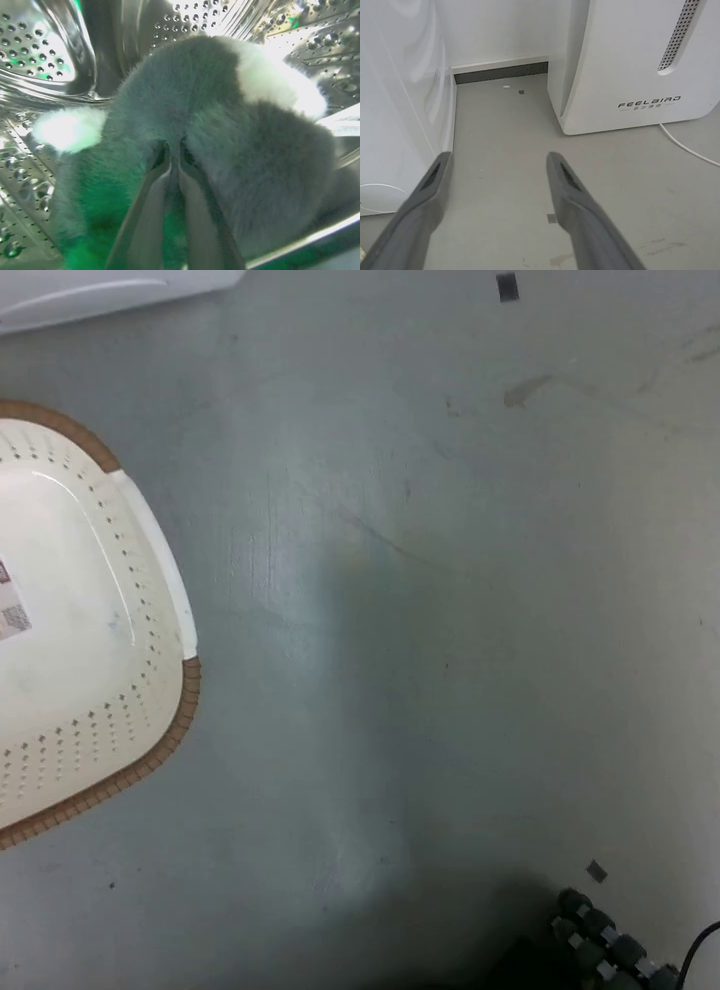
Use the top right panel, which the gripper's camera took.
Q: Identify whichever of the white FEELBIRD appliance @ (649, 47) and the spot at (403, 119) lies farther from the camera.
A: The white FEELBIRD appliance @ (649, 47).
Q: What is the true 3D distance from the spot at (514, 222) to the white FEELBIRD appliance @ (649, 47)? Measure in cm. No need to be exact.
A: 42 centimetres.
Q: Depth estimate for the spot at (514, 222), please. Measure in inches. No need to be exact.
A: 19 inches.
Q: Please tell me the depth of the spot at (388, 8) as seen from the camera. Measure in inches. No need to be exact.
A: 12 inches.
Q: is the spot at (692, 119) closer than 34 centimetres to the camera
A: Nope.
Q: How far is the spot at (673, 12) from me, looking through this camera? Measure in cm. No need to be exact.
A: 44 centimetres.
